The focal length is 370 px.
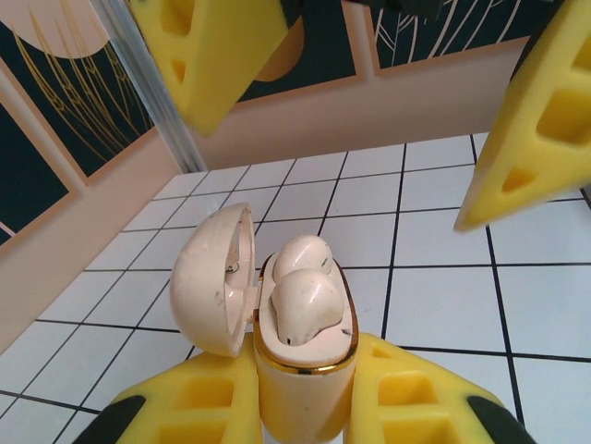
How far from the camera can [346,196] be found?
53.8 centimetres

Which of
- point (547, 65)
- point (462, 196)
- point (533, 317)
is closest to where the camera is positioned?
point (547, 65)

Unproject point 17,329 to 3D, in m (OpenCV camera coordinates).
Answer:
(-0.386, 0.147, 0.505)

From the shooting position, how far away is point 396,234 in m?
0.440

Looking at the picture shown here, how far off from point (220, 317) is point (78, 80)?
2.318 feet

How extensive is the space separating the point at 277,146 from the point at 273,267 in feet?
2.273

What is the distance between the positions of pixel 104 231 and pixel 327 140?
44.5 cm

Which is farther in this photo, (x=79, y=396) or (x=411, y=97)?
(x=411, y=97)

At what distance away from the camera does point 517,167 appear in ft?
0.251

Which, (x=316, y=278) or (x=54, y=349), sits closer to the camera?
(x=316, y=278)

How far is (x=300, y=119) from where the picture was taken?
712mm

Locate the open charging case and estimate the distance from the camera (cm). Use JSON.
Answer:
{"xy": [297, 393], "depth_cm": 6.9}

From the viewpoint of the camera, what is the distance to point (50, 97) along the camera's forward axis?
1.874 feet

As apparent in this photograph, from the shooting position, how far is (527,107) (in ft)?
0.238

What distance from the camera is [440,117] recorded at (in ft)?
2.064

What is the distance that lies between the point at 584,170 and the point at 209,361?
8.4 cm

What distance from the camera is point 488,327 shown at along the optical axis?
31.0 cm

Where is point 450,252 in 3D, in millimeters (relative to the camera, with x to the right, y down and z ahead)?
(168, 31, 390)
